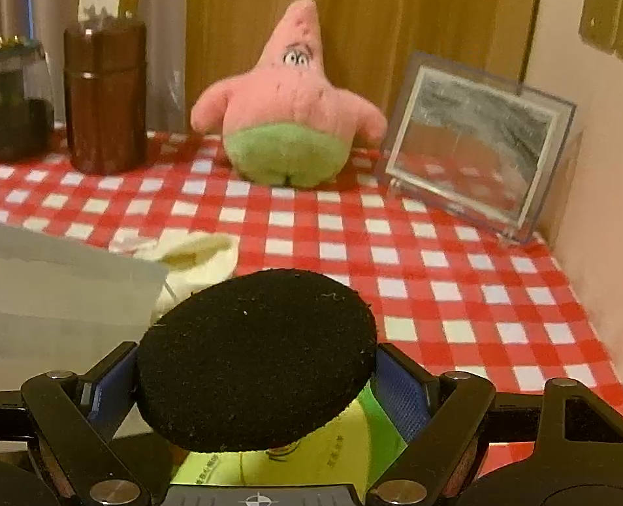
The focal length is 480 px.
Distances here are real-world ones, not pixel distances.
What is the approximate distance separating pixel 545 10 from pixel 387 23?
0.234 meters

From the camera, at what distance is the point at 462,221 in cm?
57.1

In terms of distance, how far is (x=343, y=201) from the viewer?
0.578 m

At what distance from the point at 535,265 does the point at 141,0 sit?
4.564 feet

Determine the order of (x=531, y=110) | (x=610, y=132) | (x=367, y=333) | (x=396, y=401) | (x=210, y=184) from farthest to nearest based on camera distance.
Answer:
(x=210, y=184) > (x=531, y=110) > (x=610, y=132) > (x=367, y=333) > (x=396, y=401)

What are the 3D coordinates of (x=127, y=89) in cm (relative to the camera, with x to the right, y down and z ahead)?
(-22.2, -20.1, 54.5)

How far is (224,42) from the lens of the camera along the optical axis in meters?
0.633

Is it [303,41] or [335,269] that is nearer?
[335,269]

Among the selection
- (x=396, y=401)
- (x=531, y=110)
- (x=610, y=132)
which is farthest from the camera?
(x=531, y=110)

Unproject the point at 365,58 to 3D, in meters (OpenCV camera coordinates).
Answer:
(0.080, -0.271, 0.646)

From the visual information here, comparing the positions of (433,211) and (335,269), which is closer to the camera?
(335,269)

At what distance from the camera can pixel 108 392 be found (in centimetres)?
10.1

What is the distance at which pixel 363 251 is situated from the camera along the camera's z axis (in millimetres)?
499

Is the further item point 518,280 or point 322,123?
point 322,123

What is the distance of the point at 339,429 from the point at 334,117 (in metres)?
0.414

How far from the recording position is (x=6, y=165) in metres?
0.567

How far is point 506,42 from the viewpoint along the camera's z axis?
2.040 ft

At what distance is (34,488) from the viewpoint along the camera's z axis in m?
0.051

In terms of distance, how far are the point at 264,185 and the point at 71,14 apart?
127.4cm

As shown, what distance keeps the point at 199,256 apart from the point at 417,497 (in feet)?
1.151

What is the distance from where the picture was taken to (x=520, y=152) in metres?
0.514

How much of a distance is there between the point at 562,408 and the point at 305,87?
20.26 inches

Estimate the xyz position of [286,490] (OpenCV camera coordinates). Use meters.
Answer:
(-0.003, 0.031, 0.059)
